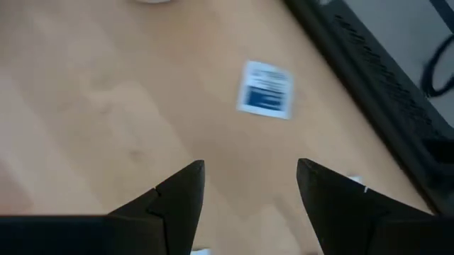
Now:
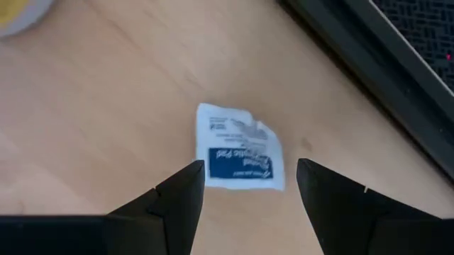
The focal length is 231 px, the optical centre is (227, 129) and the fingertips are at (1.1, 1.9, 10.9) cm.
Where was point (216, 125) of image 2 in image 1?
[256, 73]
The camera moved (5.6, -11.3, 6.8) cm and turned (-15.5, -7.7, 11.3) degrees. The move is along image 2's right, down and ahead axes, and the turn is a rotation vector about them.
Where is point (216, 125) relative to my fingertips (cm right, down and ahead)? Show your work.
Same point in image 1: (256, 73)
Lens distortion: small
With the camera's turn undone = (256, 73) rotated by (15.5, 7.7, -11.3) degrees = (274, -11)
Disparity in y = -11 - 125 = -136 px
Pixels from centre = -11 - 129 = -140 px
Depth = (focal length * move down - pixels from centre * move ahead) / disparity = (231 * (-11.3) - (-140) * 6.8) / (-136) = (-2610.3 - (-952)) / (-136) = -1658.3 / (-136) = 12.2 cm
Right of the camera = (x - centre x) * depth / focal length = (216 - 227) * 12.2 / 231 = -0.6 cm
Down from the camera = (y - centre y) * depth / focal length = (125 - 129) * 12.2 / 231 = -0.2 cm
Offset = (right, down, depth) - fingertips = (-0.6, -0.2, 12.2) - (1.1, 1.9, 10.9) = (-1.7, -2.1, 1.3) cm
Would the fingertips close on that exact spot? no
